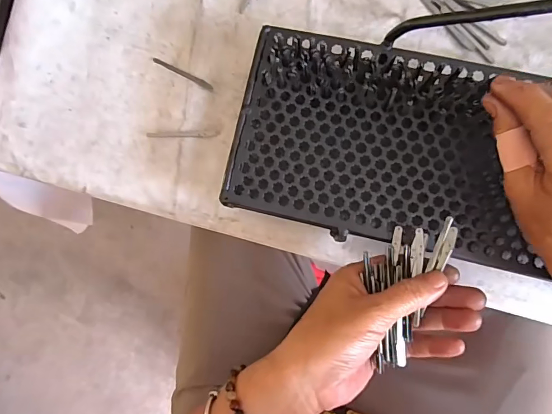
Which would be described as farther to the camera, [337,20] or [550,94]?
[337,20]

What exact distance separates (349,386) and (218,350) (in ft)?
0.676

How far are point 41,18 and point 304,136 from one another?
12.09 inches

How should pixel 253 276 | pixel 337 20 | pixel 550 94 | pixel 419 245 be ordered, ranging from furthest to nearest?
1. pixel 253 276
2. pixel 337 20
3. pixel 419 245
4. pixel 550 94

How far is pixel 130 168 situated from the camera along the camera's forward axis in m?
0.383

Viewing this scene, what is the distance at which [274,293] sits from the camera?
0.455 meters

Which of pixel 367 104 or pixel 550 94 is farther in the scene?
pixel 367 104

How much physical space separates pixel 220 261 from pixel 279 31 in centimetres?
24.5

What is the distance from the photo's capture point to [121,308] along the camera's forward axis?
1.020 m

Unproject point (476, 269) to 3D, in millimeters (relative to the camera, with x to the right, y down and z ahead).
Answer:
(173, 55, 347)

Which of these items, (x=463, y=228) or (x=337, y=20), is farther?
(x=337, y=20)

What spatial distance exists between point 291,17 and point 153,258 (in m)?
0.789

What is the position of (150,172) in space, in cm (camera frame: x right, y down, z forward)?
(-11.9, -3.3, 38.0)

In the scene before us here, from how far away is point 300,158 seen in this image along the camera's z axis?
0.304 meters

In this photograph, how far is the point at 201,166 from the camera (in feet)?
1.228

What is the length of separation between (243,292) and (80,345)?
0.776 metres

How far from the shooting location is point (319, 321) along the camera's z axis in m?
0.253

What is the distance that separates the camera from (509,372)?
39.1 centimetres

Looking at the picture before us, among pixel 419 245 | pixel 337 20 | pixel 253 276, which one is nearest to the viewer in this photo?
pixel 419 245

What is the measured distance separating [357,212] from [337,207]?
0.050ft

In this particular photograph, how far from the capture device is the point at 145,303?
102.0cm

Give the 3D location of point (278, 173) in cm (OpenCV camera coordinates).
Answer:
(0.2, -2.6, 30.5)

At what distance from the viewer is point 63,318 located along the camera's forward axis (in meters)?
1.014
